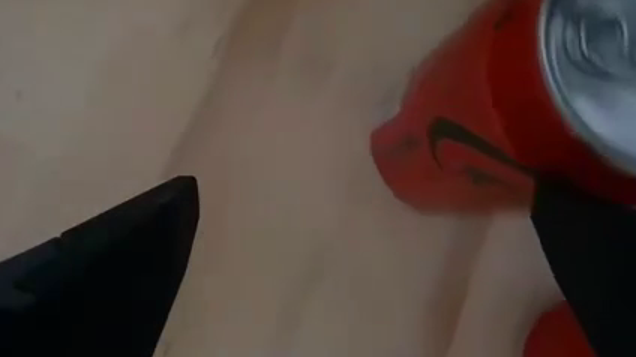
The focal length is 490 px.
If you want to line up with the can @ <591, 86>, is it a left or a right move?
Right.
